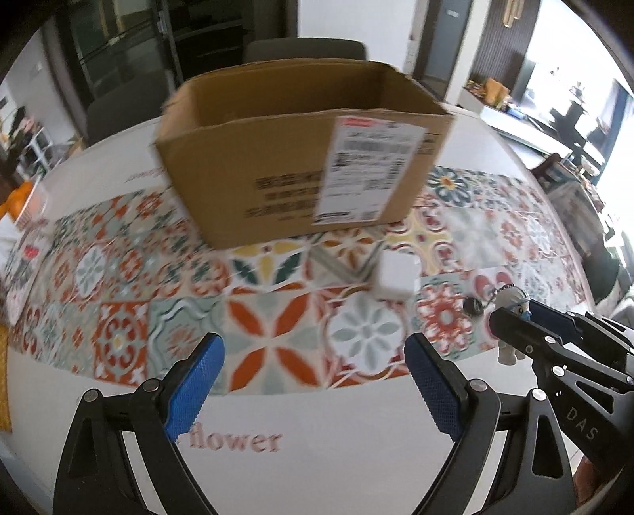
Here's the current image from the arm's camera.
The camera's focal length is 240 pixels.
Q1. Looking at this photo, what's the depth of the spot at [264, 378]? Tell me briefly.
A1. About 0.202 m from the camera.

Q2. Which of the two, the spot at [504, 219] or the spot at [333, 203], is further from the camera? Tell me briefly.
A2. The farther one is the spot at [504, 219].

Q3. what depth is the spot at [409, 291] at
Tell me briefly.
A3. Estimated at 0.215 m.

Q4. Find the depth of the spot at [190, 184]. Tell me briefly.
A4. 0.164 m or so.

Q5. The spot at [201, 124]: how much farther than the spot at [409, 469]? Tell me briefly.
A5. 0.078 m more distance.

Q6. From the spot at [264, 378], how far is the spot at [409, 291]? Tell me briefly.
A6. Roughly 0.156 m in a straight line.

